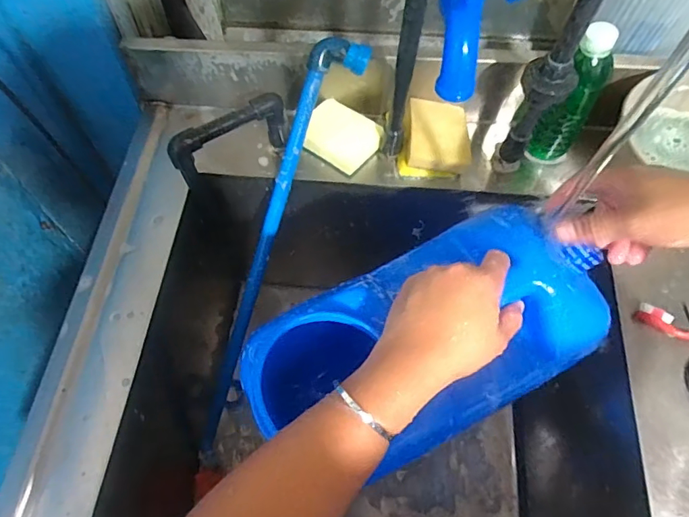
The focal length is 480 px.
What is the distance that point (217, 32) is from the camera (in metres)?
0.737

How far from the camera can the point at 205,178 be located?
625mm

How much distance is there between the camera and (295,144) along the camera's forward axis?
1.988ft

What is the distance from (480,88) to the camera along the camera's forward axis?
2.243 ft

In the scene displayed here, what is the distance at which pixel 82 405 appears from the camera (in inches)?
19.60

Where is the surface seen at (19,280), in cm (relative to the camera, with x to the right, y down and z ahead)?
(-49.5, 3.3, 69.5)

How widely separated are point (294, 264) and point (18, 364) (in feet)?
1.652

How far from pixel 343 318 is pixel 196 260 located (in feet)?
1.171

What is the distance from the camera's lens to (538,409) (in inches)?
31.08

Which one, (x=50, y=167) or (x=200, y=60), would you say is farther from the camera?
(x=50, y=167)

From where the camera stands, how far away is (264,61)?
61.5 cm

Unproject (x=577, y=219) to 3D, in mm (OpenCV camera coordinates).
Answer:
(178, -30, 385)

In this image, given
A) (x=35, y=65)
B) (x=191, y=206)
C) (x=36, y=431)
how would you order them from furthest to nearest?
(x=35, y=65), (x=191, y=206), (x=36, y=431)

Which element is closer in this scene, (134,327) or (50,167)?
(134,327)

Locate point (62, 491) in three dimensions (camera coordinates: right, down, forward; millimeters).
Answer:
(-283, 234, 461)

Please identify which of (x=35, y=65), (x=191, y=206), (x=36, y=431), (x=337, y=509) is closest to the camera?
(x=337, y=509)

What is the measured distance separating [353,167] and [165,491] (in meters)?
0.510

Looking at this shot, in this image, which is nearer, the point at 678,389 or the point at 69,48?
the point at 678,389

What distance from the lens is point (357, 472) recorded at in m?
0.303

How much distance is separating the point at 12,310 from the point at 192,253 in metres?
0.299

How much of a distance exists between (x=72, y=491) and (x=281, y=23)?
678mm

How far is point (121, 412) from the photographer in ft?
1.629

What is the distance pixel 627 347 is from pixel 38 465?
62.9cm
